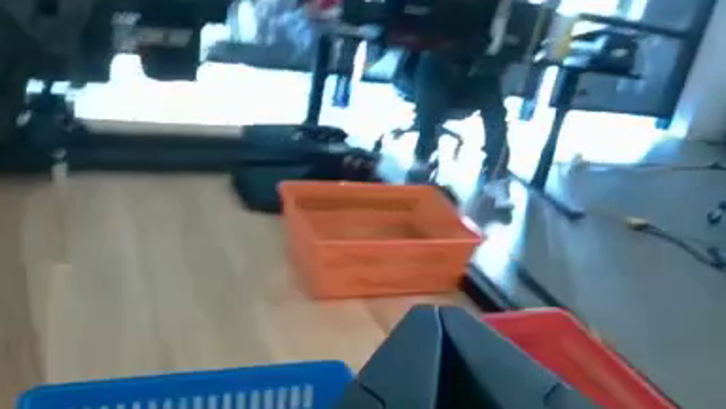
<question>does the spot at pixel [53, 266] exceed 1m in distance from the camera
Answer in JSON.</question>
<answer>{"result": false}</answer>
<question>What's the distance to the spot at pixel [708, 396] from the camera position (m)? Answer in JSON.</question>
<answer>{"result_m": 1.953}</answer>
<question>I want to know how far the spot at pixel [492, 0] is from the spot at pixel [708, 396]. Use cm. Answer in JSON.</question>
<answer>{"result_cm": 164.8}</answer>
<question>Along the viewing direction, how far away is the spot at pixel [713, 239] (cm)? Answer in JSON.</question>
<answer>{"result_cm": 332.6}</answer>
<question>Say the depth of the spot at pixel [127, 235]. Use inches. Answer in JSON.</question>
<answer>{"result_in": 20.3}</answer>
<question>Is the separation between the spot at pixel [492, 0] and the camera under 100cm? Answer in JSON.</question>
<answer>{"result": false}</answer>
